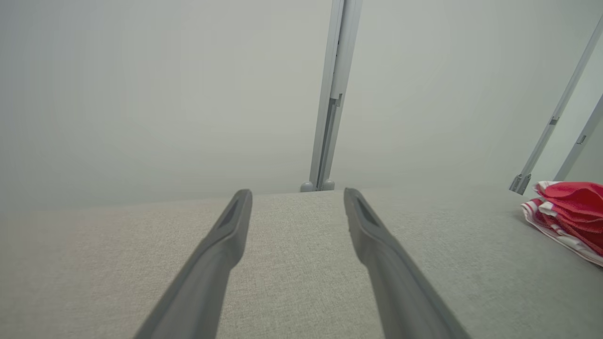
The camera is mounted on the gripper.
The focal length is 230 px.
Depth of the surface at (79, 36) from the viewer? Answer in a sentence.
The surface at (79, 36) is at a depth of 0.410 m.
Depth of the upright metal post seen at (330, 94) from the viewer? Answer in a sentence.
The upright metal post seen at (330, 94) is at a depth of 0.631 m.
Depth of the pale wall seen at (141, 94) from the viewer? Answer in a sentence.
The pale wall seen at (141, 94) is at a depth of 0.486 m.
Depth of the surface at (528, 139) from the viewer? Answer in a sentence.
The surface at (528, 139) is at a depth of 0.927 m.
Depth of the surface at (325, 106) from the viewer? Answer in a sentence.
The surface at (325, 106) is at a depth of 0.638 m.
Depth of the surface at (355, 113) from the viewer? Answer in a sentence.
The surface at (355, 113) is at a depth of 0.677 m.
